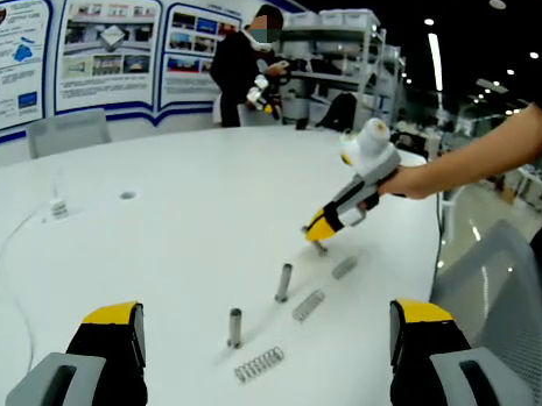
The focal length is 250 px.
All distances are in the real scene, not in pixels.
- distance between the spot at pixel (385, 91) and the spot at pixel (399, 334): 3.82 meters
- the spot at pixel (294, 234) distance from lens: 0.46 meters
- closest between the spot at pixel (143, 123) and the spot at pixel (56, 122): the spot at pixel (56, 122)
